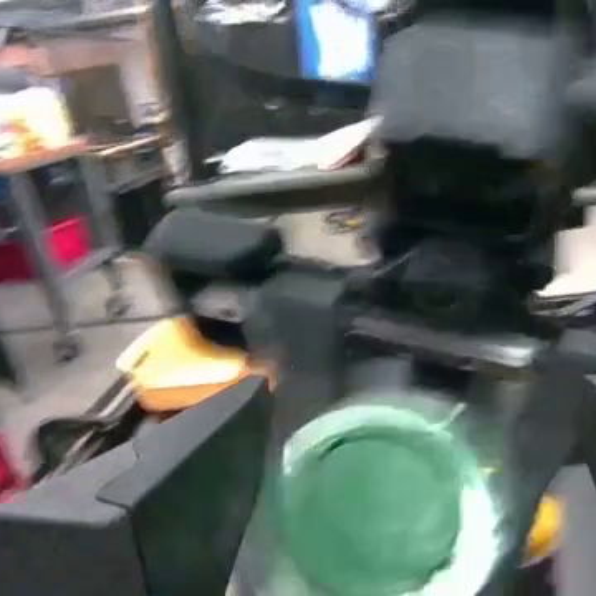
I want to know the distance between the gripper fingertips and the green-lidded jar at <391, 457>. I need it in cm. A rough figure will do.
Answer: 2 cm
